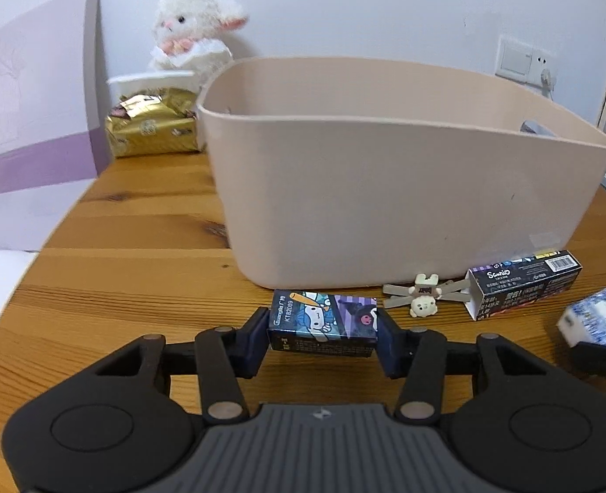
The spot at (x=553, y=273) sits 185 millimeters from the camera.
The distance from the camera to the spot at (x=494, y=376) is 67 millimeters.
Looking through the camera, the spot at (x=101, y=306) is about 201 millimeters away.
